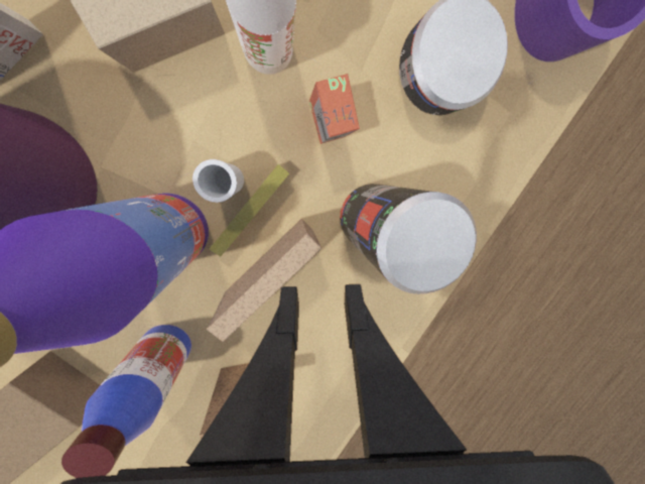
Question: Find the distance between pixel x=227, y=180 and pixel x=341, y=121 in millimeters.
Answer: about 115 millimeters

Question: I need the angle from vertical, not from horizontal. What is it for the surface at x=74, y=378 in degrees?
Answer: about 0 deg

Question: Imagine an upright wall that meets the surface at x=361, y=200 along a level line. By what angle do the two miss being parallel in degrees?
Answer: about 0 deg

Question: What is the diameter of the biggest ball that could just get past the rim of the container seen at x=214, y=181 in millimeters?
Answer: about 24 millimeters

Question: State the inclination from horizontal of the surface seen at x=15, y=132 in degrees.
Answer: about 89 deg

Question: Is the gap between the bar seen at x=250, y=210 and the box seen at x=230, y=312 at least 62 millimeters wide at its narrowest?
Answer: nope

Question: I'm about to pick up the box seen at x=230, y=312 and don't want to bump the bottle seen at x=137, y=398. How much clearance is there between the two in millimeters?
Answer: about 62 millimeters

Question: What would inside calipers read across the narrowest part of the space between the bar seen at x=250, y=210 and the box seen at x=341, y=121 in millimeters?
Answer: about 40 millimeters

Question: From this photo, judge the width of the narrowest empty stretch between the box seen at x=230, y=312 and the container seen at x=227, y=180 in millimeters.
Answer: about 59 millimeters

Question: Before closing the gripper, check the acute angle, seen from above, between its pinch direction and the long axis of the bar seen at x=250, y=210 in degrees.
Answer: about 47 deg

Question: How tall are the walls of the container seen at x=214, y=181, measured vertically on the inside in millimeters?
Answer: about 46 millimeters

